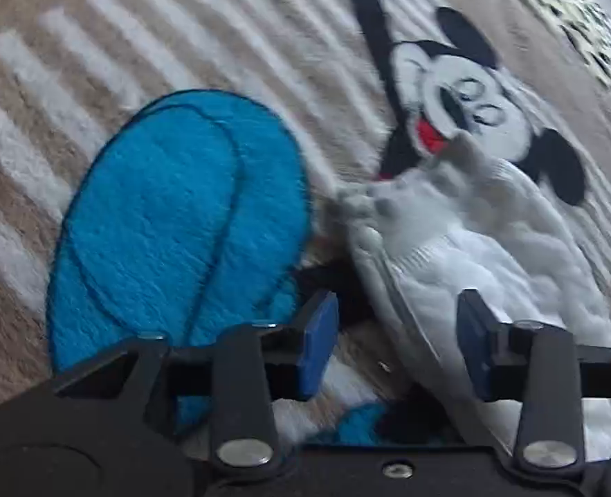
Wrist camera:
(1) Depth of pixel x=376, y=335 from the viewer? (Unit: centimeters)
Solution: around 17.9 cm
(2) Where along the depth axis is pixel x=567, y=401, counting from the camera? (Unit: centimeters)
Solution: around 6.9 cm
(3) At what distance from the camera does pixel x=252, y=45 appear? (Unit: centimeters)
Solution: around 20.3 cm
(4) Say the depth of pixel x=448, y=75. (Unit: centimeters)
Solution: around 27.7 cm
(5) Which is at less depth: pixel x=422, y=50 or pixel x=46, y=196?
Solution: pixel x=46, y=196
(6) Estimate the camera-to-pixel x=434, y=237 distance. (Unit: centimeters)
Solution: around 19.9 cm
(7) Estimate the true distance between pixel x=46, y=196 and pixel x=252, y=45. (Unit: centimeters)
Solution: around 11.0 cm
